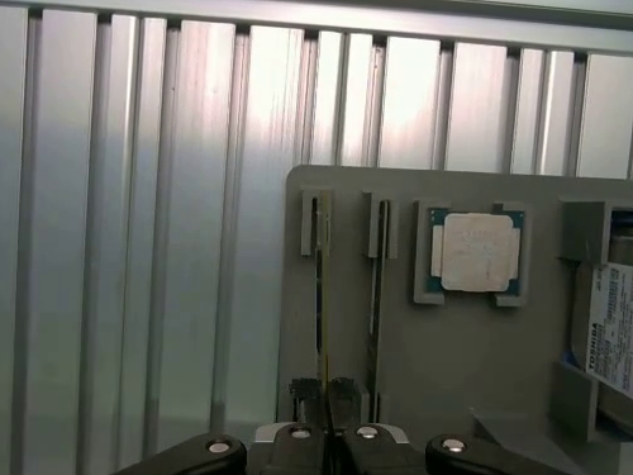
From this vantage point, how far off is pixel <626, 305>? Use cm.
~24.3 cm
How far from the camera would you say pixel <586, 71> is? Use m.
~0.297 m
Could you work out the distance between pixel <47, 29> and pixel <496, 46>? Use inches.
~10.3 in
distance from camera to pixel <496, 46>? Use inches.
~11.5 in
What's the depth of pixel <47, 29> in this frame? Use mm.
~280 mm
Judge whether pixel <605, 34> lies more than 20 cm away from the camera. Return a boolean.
true
